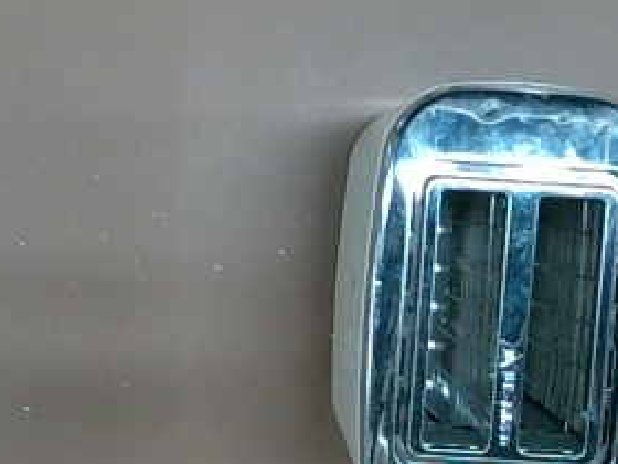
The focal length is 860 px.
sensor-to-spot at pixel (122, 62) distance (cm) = 61.0
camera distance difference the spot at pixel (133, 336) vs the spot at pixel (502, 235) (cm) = 15.9
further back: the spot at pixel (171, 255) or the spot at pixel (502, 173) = spot at pixel (171, 255)
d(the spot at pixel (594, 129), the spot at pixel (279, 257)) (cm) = 25.4
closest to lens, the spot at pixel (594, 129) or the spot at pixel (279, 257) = spot at pixel (594, 129)
